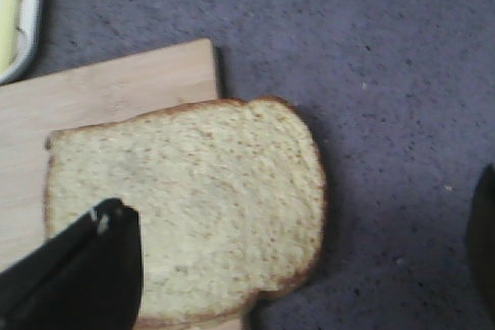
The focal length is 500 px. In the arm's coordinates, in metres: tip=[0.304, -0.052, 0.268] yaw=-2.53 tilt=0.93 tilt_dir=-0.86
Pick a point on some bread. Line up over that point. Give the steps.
Bread: at (222, 176)
Spot straight below the gripper: (344, 327)
Error right in the image ≈ -0.056 m
Error up in the image ≈ 0.067 m
Image right, in the arm's axes = (cos(yaw), sin(yaw)) = (cos(-2.53), sin(-2.53)) = (-0.819, -0.574)
Image up, in the arm's axes = (-sin(yaw), cos(yaw)) = (0.574, -0.819)
Move = error right * image right + error up * image up = -0.056 * (-0.819, -0.574) + 0.067 * (0.574, -0.819) = (0.084, -0.023) m
Goal = tip + move = (0.304, -0.052) + (0.084, -0.023) = (0.388, -0.075) m
Distance to move = sqrt(0.084^2 + (-0.023)^2) = 0.087 m
Lined up to begin with (within 0.02 m)? 0.087 >= 0.02, so no
